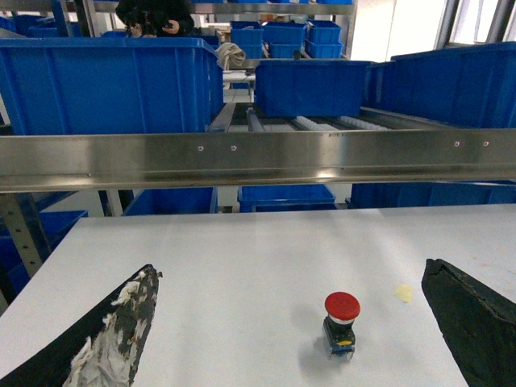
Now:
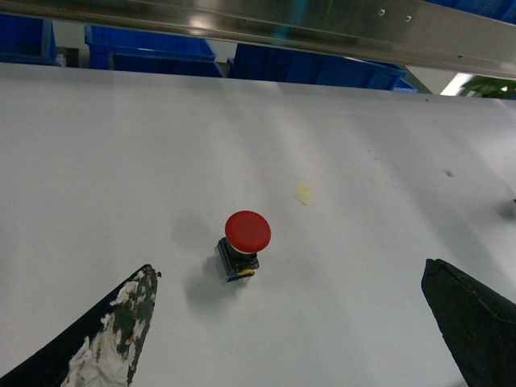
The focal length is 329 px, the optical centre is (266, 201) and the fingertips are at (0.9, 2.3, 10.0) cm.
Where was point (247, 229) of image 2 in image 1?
[341, 303]
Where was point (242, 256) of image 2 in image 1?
[340, 328]
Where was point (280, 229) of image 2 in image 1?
[381, 321]
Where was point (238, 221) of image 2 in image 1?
[334, 298]
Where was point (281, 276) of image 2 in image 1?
[381, 358]
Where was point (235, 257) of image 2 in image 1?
[335, 330]
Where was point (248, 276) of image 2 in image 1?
[349, 351]
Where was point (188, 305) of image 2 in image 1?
[301, 371]
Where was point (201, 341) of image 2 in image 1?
out of view
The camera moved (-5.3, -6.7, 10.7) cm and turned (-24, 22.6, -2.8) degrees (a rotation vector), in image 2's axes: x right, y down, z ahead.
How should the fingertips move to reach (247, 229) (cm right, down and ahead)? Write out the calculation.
Match in image 1: (341, 303)
Lens distortion: small
Without the rotation = (341, 303) rotated by (24, -22.6, 2.8) degrees = (206, 160)
Disparity in y = 160 - 229 = -69 px
Pixels from centre = 160 - 201 = -41 px
Depth = (focal length × move down - pixels from centre × move ahead) / disparity = (329 × (-6.7) - (-41) × 10.7) / (-69) = (-2204.3 - (-438.7)) / (-69) = -1765.6 / (-69) = 25.6 cm
Right of the camera = (x - centre x) × depth / focal length = (247 - 266) × 25.6 / 329 = -1.5 cm
Down from the camera = (y - centre y) × depth / focal length = (229 - 201) × 25.6 / 329 = 2.2 cm
Offset = (right, down, depth) - fingertips = (-1.5, 2.2, 25.6) - (0.9, 2.3, 10.0) = (-2.4, -0.1, 15.6) cm
Is that point where the fingertips would close? no
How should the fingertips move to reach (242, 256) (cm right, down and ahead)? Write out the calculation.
Match in image 1: (340, 328)
Lens distortion: small
Without the rotation = (340, 328) rotated by (24, -22.6, 2.8) degrees = (203, 183)
Disparity in y = 183 - 256 = -73 px
Pixels from centre = 183 - 201 = -18 px
Depth = (focal length × move down - pixels from centre × move ahead) / disparity = (329 × (-6.7) - (-18) × 10.7) / (-73) = (-2204.3 - (-192.6)) / (-73) = -2011.7 / (-73) = 27.6 cm
Right of the camera = (x - centre x) × depth / focal length = (242 - 266) × 27.6 / 329 = -2.0 cm
Down from the camera = (y - centre y) × depth / focal length = (256 - 201) × 27.6 / 329 = 4.6 cm
Offset = (right, down, depth) - fingertips = (-2.0, 4.6, 27.6) - (0.9, 2.3, 10.0) = (-2.9, 2.3, 17.6) cm
Is that point where the fingertips would close? no
